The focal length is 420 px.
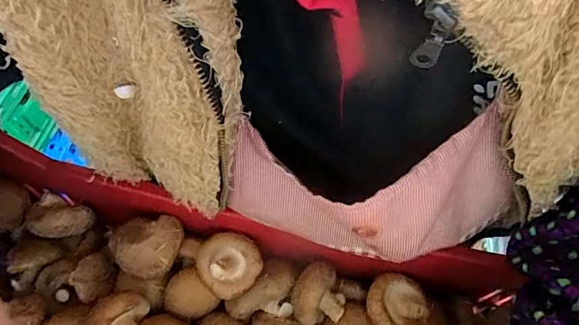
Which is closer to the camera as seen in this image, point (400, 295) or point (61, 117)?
point (61, 117)

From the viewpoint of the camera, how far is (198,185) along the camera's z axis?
0.849 ft

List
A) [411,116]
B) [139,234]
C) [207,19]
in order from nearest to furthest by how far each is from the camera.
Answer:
1. [207,19]
2. [411,116]
3. [139,234]

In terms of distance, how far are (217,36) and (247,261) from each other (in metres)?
0.197

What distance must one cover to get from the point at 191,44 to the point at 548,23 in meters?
0.149

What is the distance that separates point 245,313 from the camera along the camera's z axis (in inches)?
13.19

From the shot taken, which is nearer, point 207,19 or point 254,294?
point 207,19

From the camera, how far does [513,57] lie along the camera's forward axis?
0.184 metres

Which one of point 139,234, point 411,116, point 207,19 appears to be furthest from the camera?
point 139,234

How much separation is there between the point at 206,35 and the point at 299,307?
22.1 centimetres

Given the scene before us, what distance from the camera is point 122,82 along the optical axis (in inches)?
9.11

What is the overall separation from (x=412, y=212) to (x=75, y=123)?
19.4 cm

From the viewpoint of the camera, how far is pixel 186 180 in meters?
0.263

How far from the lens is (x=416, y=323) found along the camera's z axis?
31.2 cm

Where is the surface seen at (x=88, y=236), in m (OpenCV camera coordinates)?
(-0.178, 0.065, 0.370)

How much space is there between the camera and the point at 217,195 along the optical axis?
25.8cm

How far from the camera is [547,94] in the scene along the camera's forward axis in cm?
19.7

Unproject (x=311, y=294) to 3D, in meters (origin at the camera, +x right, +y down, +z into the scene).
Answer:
(0.017, 0.101, 0.319)

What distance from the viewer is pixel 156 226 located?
32.5 cm

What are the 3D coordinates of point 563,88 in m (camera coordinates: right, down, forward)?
(0.125, -0.034, 0.191)

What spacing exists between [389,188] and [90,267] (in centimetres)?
25.2

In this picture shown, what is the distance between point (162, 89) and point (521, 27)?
163 millimetres

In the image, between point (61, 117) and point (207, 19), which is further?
point (61, 117)
